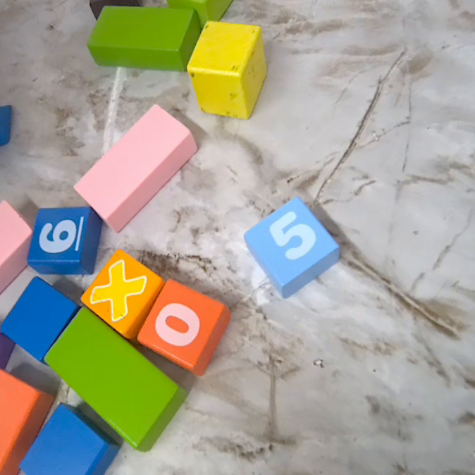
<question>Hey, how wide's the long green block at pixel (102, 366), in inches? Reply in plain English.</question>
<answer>The physical width of the long green block at pixel (102, 366) comes out to 1.1in.</answer>
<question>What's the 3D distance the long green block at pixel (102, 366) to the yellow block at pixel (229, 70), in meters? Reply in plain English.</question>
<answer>The estimated distance from the yellow block at pixel (229, 70) to the long green block at pixel (102, 366) is 0.140m.</answer>
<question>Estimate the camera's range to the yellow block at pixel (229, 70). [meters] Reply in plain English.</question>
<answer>Seen from the camera, the yellow block at pixel (229, 70) lies at a depth of 0.223m.</answer>
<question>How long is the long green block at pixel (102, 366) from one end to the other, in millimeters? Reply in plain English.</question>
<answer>Based on the photo, the length of the long green block at pixel (102, 366) is estimated at 60mm.</answer>
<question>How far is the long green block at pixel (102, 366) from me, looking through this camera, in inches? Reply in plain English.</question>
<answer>Relative to the camera, the long green block at pixel (102, 366) sits at a depth of 8.0in.</answer>
